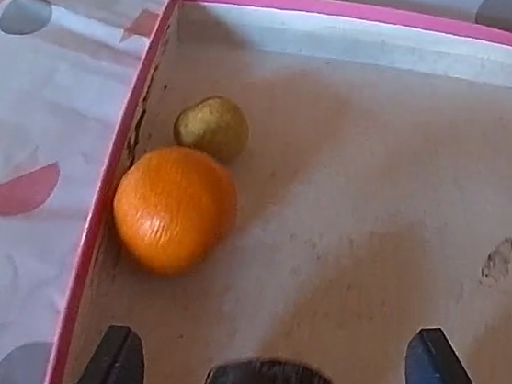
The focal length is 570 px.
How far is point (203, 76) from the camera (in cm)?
24.6
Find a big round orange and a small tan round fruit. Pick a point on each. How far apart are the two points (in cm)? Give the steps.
Big round orange: pixel (176, 197), depth ≈ 16.2 cm
Small tan round fruit: pixel (212, 127), depth ≈ 20.0 cm
Difference across the image ≈ 2.5 cm
Depth difference = 20.0 - 16.2 = 3.8 cm
Total distance = √(difference across the image² + depth difference²) = √(2.5² + 3.8²) = 4.5 cm
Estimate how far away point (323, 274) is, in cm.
19.3
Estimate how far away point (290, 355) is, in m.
0.174
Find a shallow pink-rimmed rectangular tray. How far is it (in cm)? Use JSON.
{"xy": [422, 176], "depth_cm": 22.6}
